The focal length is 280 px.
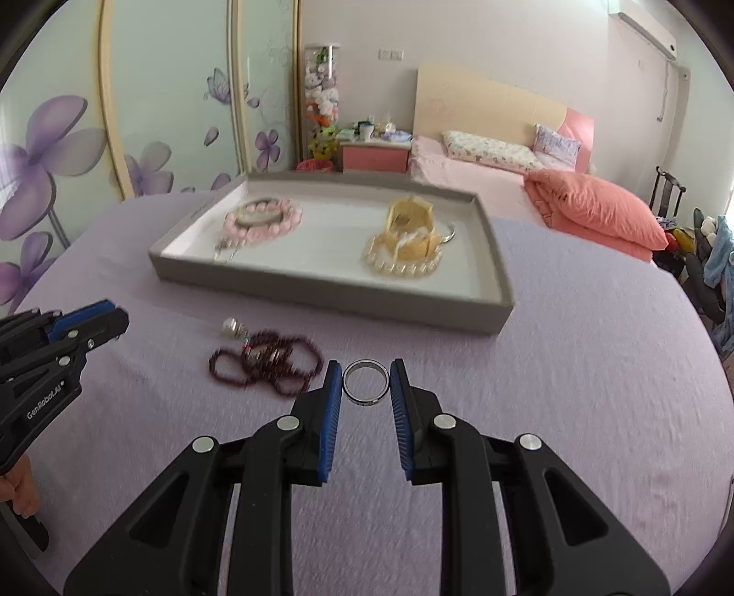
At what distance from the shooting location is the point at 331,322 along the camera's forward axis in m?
0.21

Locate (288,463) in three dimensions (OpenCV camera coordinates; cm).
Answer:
(-2.1, 4.5, 6.5)

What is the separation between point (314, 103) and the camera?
1615 millimetres

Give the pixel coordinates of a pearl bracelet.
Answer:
(410, 269)

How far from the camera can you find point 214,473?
0.180 ft

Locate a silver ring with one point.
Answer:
(366, 383)

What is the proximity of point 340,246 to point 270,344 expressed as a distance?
0.427 feet

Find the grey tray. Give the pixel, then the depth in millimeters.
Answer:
(335, 298), 203 millimeters

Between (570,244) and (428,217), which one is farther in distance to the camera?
(570,244)

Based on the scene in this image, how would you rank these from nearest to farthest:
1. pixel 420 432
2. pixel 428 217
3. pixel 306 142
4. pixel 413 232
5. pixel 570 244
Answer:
pixel 420 432 → pixel 428 217 → pixel 413 232 → pixel 570 244 → pixel 306 142

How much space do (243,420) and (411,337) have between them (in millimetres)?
128

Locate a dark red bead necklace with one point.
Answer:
(269, 360)

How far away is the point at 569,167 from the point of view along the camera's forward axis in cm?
153.4

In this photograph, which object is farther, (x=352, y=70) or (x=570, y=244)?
(x=352, y=70)

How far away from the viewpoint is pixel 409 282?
243mm

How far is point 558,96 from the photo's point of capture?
137.0 centimetres

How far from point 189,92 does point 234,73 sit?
341 millimetres

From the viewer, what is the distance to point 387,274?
0.25 m

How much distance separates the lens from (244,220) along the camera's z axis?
0.967 feet

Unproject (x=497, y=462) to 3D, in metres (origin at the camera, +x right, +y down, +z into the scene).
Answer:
(0.036, 0.046, 0.063)

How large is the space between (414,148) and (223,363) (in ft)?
5.94
